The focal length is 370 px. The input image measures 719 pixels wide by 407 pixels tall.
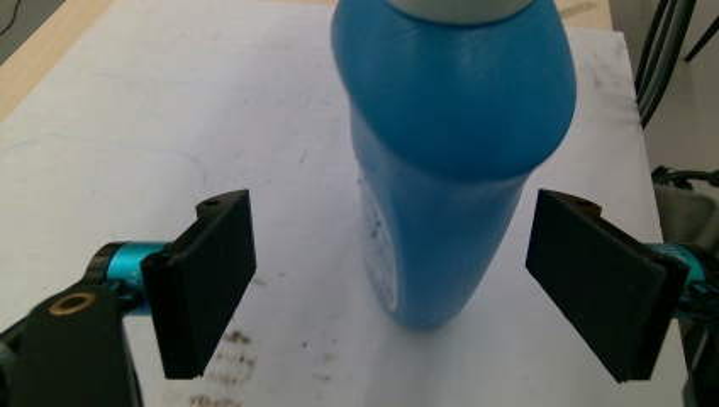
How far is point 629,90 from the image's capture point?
28.9 centimetres

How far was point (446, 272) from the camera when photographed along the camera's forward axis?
0.426ft

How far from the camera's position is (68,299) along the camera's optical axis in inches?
2.46

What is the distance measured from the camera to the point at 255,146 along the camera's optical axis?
28.0 centimetres

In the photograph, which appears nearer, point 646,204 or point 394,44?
point 394,44

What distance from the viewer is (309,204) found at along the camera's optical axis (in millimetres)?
252

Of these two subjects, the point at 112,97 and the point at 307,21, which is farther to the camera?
the point at 307,21

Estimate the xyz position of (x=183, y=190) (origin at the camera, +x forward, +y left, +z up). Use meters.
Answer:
(0.264, 0.126, 0.009)

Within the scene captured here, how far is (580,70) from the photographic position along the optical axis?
0.994 ft

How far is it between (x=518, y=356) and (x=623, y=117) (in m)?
0.20

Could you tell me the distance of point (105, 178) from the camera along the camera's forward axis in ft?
0.90

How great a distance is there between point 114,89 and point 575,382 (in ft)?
1.32

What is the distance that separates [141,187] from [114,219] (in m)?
0.03

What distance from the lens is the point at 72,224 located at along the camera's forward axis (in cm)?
25.5

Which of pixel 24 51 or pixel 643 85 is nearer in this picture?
pixel 643 85

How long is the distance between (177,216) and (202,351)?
20.5 centimetres

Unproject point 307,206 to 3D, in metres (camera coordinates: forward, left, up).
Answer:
(0.252, 0.035, -0.002)
